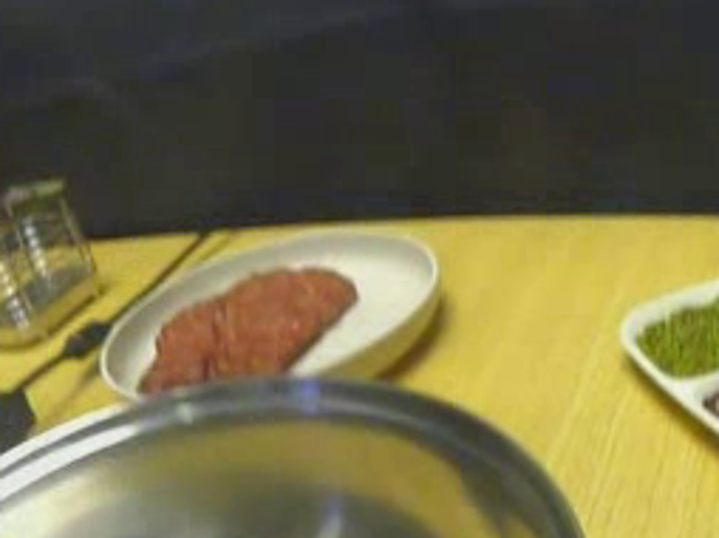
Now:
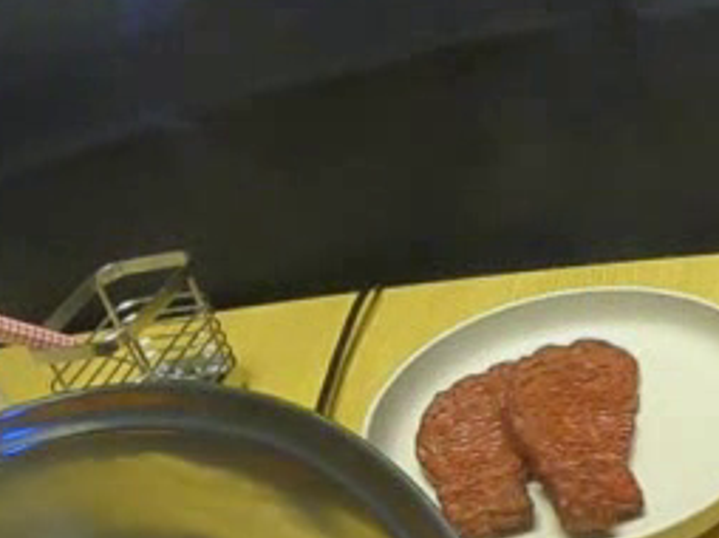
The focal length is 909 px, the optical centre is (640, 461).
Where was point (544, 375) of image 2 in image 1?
[268, 293]
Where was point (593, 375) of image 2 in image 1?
[306, 296]
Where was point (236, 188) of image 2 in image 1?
[145, 142]
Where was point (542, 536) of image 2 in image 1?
hidden
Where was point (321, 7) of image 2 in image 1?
out of view
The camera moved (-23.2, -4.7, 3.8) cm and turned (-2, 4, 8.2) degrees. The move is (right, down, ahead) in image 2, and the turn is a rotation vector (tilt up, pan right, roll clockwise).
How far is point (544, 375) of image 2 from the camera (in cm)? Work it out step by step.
Match in image 1: (268, 293)
Lens distortion: too large to triangulate
Depth by eye ≈ 45.0 cm
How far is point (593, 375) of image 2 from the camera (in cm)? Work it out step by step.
Match in image 1: (306, 296)
Lens distortion: too large to triangulate
Depth by eye ≈ 45.9 cm
